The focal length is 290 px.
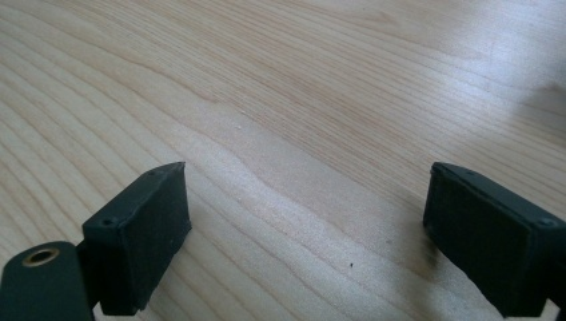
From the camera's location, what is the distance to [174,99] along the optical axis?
0.412ft

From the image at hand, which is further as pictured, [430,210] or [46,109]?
[46,109]

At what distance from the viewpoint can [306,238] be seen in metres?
0.097

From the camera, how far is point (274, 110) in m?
0.123

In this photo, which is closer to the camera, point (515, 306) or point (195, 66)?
point (515, 306)

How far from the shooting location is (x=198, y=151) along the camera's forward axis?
11.3 centimetres

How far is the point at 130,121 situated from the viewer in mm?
120

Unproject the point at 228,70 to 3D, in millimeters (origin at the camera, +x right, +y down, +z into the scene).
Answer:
(-25, -41, 134)

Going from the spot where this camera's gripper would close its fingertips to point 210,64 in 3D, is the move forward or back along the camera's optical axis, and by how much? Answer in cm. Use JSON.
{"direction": "forward", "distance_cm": 2.3}

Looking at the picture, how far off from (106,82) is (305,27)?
0.323 feet

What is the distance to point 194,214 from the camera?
0.101 metres

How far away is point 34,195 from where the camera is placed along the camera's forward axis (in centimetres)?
10.4

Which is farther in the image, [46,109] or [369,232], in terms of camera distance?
[46,109]

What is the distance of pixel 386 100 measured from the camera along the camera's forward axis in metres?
0.125

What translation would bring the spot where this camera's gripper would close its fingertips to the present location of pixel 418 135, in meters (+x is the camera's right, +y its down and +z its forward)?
(0.046, -0.016, 0.004)

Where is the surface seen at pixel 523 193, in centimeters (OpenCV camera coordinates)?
(8.8, 1.2, 10.5)

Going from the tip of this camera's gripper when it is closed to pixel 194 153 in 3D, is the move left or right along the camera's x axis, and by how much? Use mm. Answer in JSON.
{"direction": "left", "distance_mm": 43}

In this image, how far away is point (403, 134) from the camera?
4.60 inches

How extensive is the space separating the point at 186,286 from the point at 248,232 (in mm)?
25

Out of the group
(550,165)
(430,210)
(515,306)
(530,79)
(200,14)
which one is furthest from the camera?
(200,14)

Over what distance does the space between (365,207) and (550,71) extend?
115 millimetres

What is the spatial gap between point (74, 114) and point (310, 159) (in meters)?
0.101

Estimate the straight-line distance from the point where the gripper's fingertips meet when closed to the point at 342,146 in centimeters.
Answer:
1.9

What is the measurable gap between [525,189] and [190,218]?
0.122 metres

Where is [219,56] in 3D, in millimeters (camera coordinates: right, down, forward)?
(-30, -49, 138)

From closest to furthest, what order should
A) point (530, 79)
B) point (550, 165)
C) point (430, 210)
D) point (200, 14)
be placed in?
1. point (430, 210)
2. point (550, 165)
3. point (530, 79)
4. point (200, 14)

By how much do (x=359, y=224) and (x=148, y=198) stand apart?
6.7 cm
